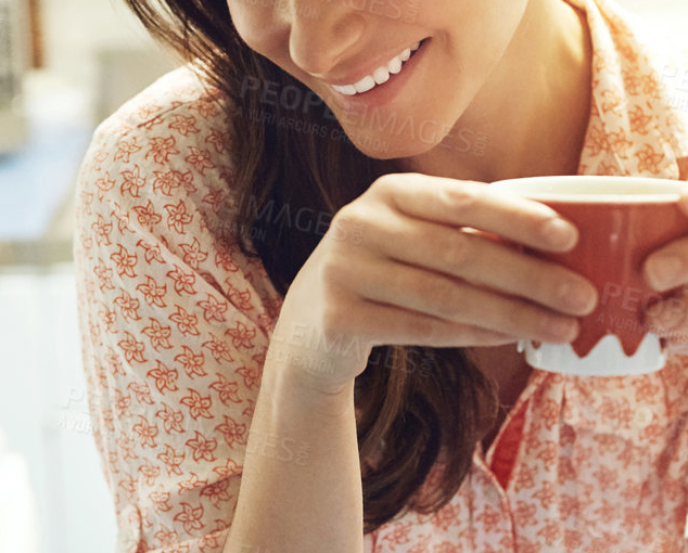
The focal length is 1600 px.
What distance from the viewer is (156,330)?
3.31 ft

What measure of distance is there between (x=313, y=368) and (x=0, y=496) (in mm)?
1152

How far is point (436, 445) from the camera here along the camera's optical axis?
108 centimetres

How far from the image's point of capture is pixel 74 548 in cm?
234

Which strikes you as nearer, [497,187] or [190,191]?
[497,187]

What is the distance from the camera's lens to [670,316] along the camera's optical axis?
0.78m

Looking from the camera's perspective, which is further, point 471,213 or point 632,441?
point 632,441

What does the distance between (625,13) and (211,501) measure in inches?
20.1

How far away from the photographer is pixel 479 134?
117 centimetres

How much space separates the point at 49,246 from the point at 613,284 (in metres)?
1.56

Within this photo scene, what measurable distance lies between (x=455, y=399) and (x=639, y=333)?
0.31m

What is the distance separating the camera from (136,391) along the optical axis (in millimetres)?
1009

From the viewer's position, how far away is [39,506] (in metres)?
2.32

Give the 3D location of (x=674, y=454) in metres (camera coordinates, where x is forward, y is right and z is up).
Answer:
(1.12, 0.22, -0.12)

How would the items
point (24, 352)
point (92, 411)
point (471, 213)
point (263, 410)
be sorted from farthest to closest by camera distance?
point (24, 352), point (92, 411), point (263, 410), point (471, 213)

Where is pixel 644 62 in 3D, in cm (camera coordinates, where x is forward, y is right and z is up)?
(117, 21, 15)

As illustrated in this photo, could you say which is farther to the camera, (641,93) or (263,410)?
(641,93)

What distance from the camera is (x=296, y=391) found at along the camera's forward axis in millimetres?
881

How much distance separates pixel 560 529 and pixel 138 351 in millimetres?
327

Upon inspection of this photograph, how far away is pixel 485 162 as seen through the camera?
1.18 metres

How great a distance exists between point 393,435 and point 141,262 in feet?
0.67

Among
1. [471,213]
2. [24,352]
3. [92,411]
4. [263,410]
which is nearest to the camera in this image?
[471,213]

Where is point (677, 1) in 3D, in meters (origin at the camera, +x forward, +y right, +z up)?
(2.89, 0.58, 0.48)
